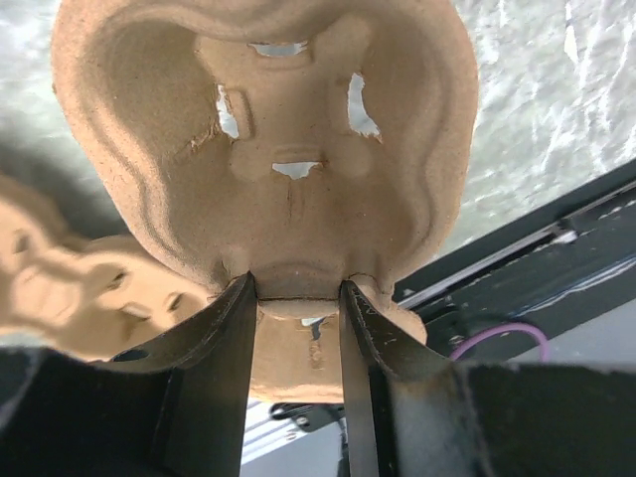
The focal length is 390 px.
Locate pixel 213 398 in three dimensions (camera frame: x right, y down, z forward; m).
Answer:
(-0.022, 0.034, 0.082)

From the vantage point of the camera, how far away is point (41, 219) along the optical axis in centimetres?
22.5

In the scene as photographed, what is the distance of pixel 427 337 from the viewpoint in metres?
0.37

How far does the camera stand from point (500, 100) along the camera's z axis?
0.28 m

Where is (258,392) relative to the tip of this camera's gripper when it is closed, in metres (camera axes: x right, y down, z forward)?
(-0.023, 0.057, 0.043)

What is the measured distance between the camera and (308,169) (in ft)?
0.50

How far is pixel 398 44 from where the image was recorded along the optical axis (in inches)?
3.81

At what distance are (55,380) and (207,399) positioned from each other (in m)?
0.04

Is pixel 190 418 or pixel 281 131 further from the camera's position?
pixel 281 131

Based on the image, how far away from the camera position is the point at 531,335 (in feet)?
1.28

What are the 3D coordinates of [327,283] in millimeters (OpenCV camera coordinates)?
(4, 15, 140)

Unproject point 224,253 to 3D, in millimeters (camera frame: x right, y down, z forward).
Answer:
(-34, 5, 144)

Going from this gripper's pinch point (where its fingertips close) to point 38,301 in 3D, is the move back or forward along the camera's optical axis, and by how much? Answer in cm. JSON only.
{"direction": "forward", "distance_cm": 8.4}

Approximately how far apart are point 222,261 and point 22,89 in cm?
19.9

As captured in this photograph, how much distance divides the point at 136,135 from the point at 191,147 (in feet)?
0.08

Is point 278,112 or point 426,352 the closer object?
point 426,352

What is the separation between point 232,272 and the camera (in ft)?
0.47

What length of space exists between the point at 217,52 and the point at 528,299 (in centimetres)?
36.1

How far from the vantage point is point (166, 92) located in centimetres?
11.7

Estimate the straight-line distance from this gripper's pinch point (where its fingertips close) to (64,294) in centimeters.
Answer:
17.1

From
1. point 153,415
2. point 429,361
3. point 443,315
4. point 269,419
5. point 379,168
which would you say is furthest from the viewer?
point 269,419

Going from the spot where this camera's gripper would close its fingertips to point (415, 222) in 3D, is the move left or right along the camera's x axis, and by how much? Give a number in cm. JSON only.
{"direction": "right", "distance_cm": 3.7}

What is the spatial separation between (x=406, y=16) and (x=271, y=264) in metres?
0.09

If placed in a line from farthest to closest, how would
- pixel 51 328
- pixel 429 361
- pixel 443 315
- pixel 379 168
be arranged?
pixel 443 315 → pixel 51 328 → pixel 379 168 → pixel 429 361

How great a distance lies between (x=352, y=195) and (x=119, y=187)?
78 millimetres

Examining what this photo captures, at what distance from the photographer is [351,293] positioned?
0.12 metres

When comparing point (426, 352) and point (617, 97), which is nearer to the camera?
point (426, 352)
